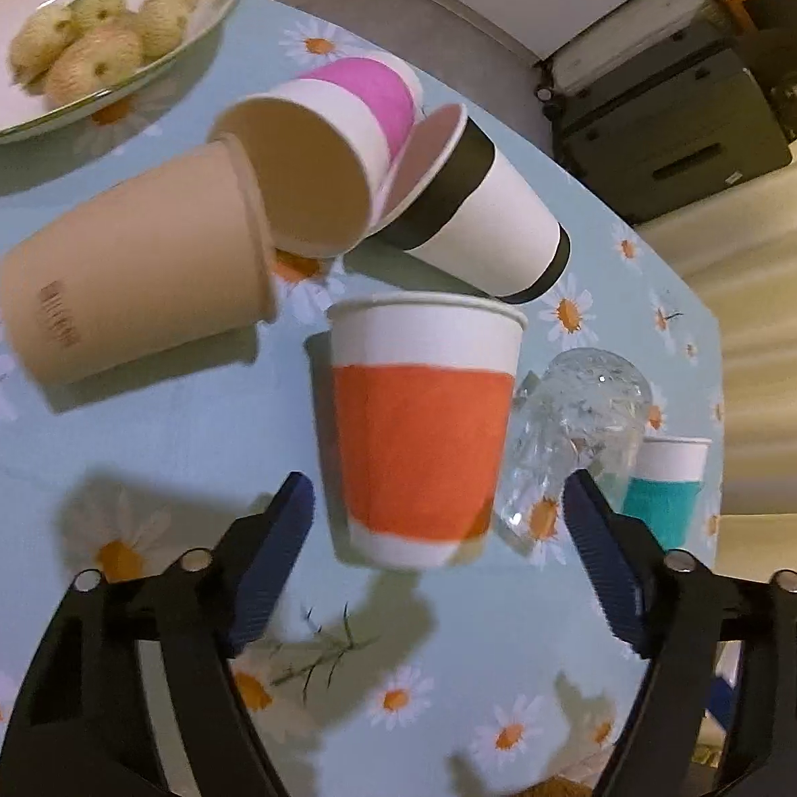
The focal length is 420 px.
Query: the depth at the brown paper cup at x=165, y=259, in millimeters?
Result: Around 92 millimeters
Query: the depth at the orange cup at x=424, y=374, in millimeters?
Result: Around 132 millimeters
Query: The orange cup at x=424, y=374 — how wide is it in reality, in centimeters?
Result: Around 6.1 centimeters
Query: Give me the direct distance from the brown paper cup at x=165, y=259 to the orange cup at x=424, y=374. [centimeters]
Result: Around 8.6 centimeters
